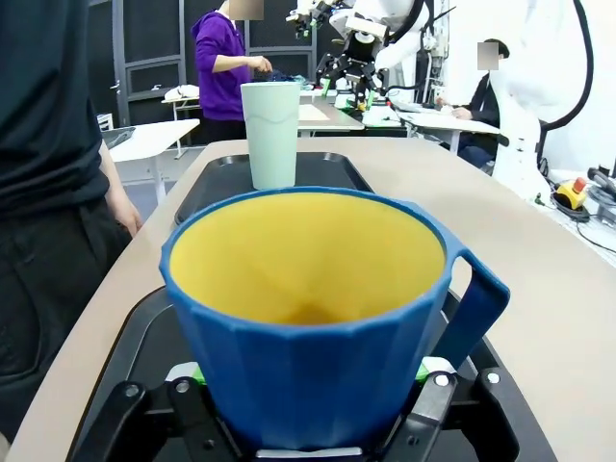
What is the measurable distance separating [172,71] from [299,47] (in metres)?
1.726

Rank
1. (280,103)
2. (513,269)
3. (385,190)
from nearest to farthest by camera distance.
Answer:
(513,269) < (280,103) < (385,190)

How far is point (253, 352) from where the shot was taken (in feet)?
0.211

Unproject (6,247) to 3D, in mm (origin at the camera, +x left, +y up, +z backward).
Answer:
(275, -10, -232)

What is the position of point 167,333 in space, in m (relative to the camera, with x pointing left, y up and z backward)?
(0.103, -0.071, -0.238)

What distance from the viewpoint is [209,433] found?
0.256ft

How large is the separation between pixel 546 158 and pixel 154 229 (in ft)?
10.815

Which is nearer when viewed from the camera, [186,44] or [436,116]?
[436,116]

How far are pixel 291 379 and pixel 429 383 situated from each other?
0.050 m

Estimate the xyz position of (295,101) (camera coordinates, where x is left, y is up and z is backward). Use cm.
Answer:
(1.7, 19.0, -46.5)

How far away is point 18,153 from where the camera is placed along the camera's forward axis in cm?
23.7

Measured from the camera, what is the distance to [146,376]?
0.651 feet

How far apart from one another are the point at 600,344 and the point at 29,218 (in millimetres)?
536

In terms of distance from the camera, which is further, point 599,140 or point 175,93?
point 175,93

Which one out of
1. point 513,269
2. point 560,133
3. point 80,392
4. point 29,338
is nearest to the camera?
point 80,392

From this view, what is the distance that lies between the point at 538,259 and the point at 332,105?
95.21 inches

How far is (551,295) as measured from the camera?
0.906ft

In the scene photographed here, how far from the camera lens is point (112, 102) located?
4002 millimetres

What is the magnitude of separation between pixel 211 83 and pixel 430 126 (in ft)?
3.758

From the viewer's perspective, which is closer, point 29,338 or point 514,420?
point 514,420

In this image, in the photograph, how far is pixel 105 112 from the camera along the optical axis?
13.204 feet

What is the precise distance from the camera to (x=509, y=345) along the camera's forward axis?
22.6 cm

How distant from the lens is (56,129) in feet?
0.917
